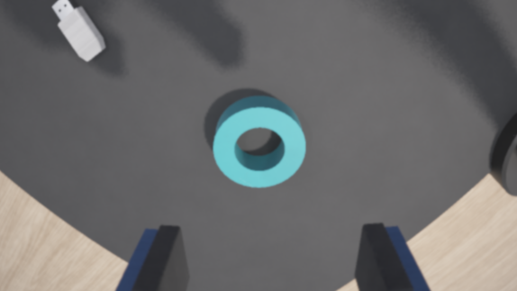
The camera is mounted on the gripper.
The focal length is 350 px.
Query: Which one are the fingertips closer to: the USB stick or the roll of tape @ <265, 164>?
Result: the roll of tape
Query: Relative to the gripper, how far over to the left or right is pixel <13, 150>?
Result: left: 208 millimetres
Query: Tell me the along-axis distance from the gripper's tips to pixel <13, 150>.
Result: roughly 117 millimetres
